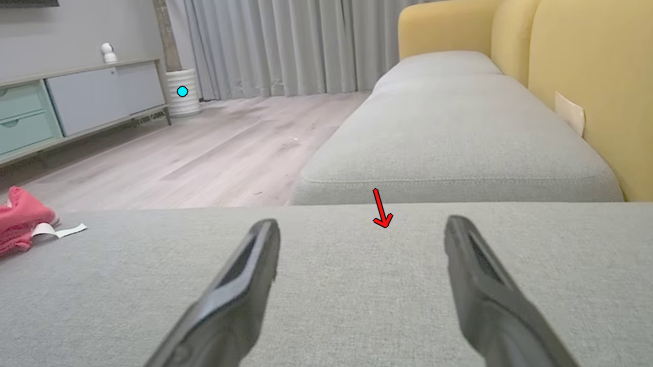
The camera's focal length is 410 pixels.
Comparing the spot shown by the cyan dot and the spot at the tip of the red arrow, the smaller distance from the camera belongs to the spot at the tip of the red arrow.
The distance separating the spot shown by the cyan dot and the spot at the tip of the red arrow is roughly 347cm.
